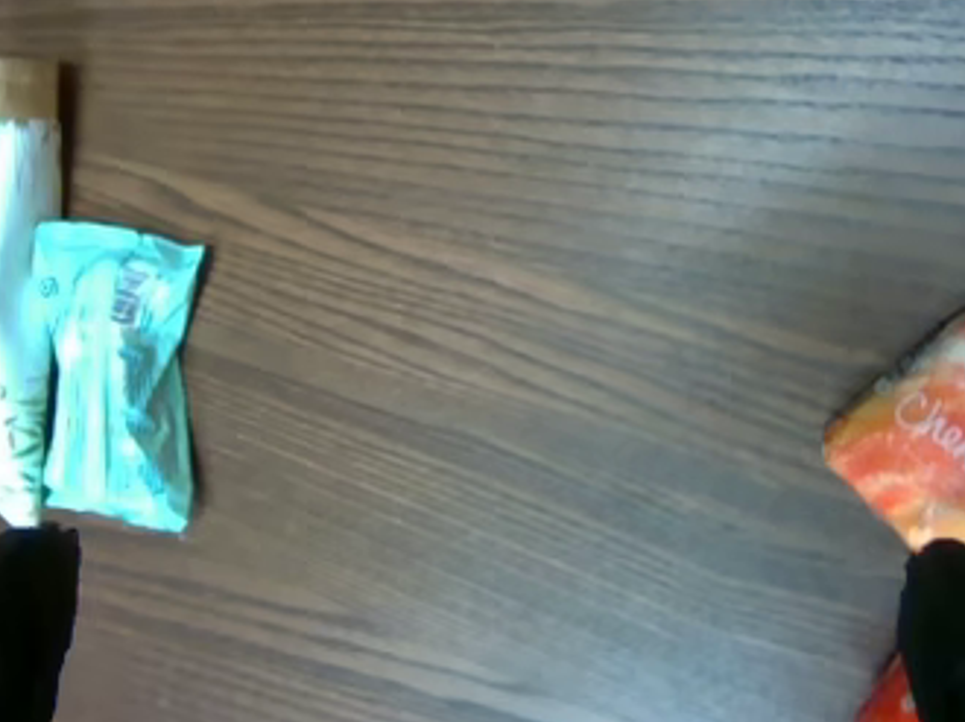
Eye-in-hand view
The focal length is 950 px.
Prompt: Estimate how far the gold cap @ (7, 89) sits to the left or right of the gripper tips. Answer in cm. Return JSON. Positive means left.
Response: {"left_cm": 20.4}

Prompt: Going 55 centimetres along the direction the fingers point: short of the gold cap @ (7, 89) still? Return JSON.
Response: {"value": false}

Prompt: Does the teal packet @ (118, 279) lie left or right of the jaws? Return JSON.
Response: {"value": "left"}

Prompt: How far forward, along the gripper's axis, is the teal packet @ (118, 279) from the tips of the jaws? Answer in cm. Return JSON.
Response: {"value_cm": 28.0}

